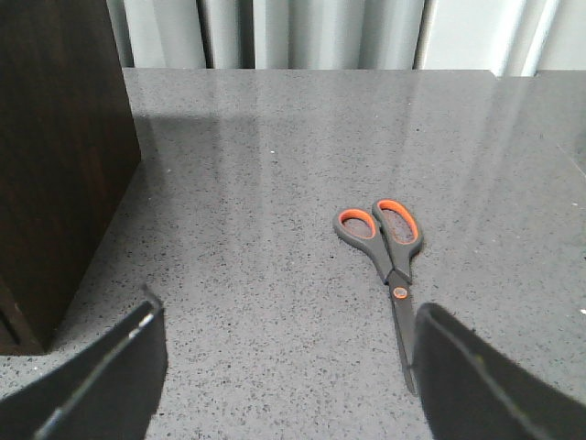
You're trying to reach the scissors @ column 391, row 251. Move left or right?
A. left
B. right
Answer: B
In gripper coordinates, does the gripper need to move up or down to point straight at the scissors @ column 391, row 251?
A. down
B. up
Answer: A
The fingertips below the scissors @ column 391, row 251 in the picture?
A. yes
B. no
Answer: A
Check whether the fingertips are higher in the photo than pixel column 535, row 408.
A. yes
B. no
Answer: A
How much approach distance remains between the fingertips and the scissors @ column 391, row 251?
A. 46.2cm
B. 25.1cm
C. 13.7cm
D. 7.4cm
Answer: B
